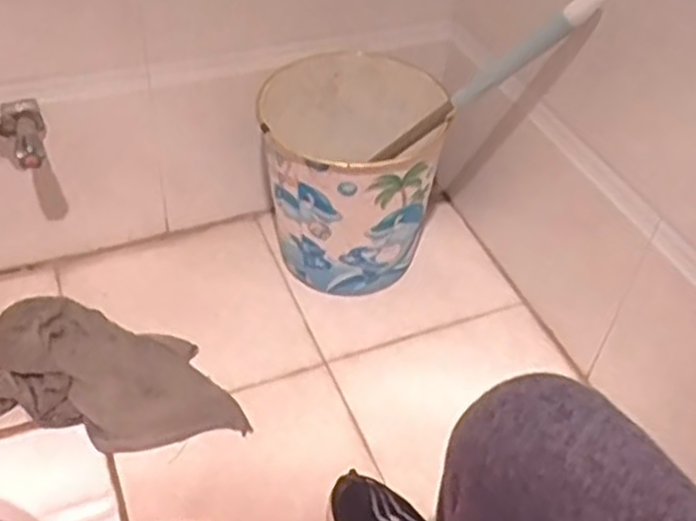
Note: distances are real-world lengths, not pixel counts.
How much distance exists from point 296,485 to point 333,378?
0.17 meters

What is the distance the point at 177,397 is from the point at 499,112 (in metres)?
0.60

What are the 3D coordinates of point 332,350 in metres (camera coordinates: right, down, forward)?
(-0.021, 0.124, 1.074)

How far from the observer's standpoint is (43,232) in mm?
1124

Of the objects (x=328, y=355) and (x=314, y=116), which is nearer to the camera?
(x=328, y=355)

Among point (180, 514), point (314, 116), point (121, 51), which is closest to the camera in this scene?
point (180, 514)

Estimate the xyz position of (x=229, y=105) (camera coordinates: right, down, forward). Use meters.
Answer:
(-0.167, -0.219, 1.106)

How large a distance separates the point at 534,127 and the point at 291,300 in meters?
0.41

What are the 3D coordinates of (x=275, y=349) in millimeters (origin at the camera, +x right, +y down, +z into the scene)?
(-100, 122, 1073)

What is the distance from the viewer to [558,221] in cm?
105.4

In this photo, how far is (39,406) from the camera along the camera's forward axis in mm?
969

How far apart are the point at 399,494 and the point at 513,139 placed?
0.51 m

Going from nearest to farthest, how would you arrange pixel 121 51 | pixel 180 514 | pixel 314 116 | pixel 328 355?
pixel 180 514, pixel 121 51, pixel 328 355, pixel 314 116

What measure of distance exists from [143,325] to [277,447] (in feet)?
0.88

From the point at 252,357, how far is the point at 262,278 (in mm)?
145

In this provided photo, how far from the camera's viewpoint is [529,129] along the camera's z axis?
1.04 m

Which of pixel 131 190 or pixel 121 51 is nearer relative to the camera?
pixel 121 51

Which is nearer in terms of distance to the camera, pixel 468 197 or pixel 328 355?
pixel 328 355

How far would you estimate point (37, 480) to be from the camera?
92.6 cm

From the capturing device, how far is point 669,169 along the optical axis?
32.78 inches

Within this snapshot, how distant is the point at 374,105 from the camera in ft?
3.74

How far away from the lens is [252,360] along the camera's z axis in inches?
41.72

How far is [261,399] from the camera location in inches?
39.94
